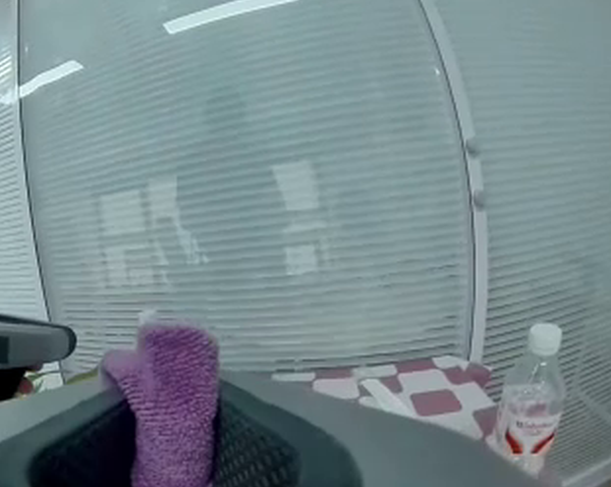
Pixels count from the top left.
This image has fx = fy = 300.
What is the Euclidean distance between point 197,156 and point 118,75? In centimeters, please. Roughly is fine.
31
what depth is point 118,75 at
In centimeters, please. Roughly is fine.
57
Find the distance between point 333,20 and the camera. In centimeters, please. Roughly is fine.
60
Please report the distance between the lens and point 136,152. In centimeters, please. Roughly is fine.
60
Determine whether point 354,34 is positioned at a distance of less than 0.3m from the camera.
No.
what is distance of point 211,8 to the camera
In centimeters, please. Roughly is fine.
57
